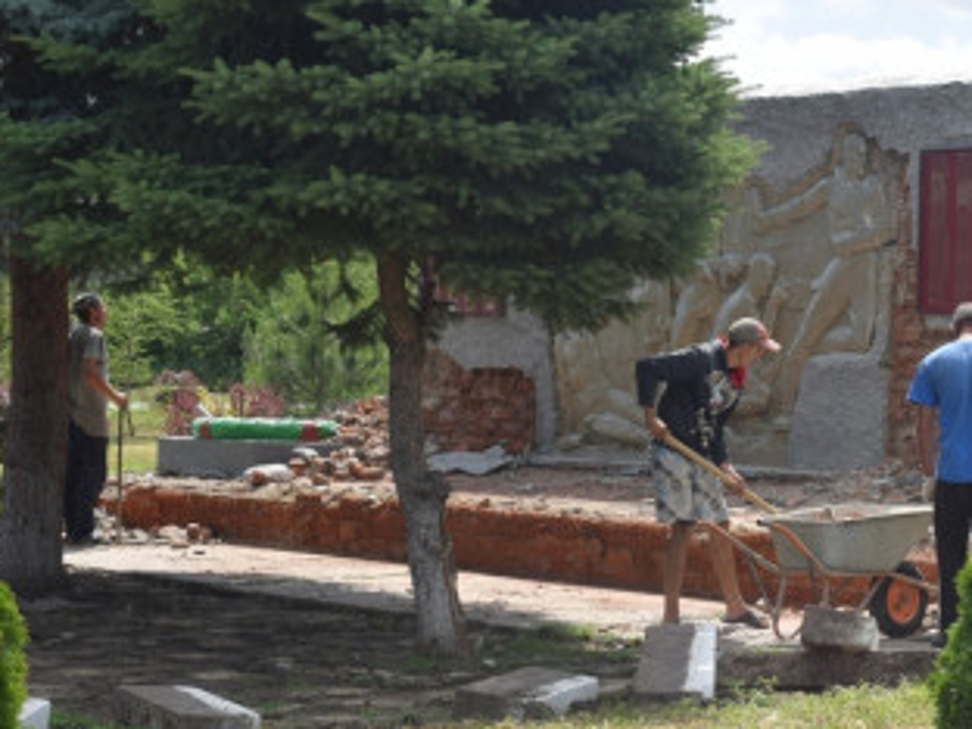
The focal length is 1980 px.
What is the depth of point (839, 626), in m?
9.12
